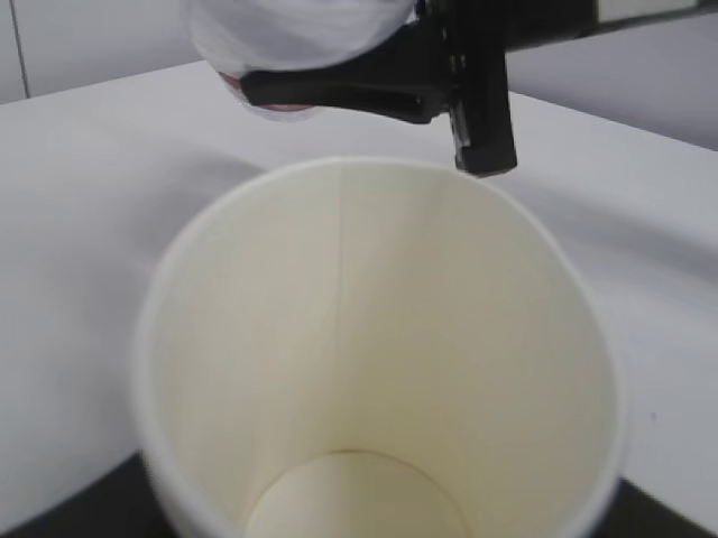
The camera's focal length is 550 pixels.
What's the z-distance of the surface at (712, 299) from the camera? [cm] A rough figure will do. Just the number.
30
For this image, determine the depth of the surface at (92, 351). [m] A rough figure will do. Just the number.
0.20
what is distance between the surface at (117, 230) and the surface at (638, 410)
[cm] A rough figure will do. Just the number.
25
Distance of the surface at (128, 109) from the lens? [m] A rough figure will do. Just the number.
0.40
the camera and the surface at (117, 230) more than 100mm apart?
Yes.
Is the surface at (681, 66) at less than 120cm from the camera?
Yes.
